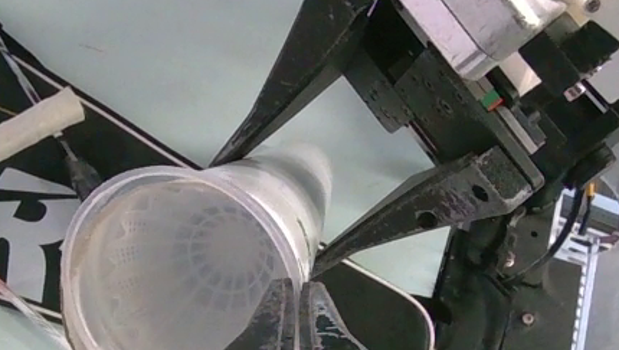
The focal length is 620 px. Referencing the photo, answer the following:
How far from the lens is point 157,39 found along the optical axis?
25.07 inches

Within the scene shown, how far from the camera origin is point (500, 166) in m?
0.21

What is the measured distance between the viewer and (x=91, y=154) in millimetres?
539

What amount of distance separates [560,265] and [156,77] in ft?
1.38

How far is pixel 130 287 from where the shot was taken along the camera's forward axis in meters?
0.17

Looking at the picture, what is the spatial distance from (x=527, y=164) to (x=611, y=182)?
1.527ft

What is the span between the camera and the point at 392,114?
282 mm

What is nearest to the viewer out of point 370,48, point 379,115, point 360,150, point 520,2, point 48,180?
point 520,2

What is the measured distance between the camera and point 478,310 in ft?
1.71

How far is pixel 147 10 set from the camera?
65.6 cm

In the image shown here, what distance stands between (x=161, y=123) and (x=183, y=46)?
99mm

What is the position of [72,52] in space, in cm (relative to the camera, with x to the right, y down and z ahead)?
(-23.2, -11.9, 61.4)

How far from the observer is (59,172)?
0.53m

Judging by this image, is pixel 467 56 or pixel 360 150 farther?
pixel 360 150

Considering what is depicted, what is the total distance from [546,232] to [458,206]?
1.221 feet

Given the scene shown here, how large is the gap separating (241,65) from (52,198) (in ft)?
0.74

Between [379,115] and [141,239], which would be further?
[379,115]

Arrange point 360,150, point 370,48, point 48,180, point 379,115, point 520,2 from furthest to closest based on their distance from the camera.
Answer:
point 360,150 > point 48,180 > point 379,115 > point 370,48 > point 520,2

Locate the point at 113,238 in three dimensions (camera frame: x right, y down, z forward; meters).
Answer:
(-0.053, 0.017, 0.167)

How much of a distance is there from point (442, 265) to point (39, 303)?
1.108 ft

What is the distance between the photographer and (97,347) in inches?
6.49

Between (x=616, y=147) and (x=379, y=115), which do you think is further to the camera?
(x=616, y=147)

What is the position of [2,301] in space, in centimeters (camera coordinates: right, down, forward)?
(-24.1, 10.0, 47.7)
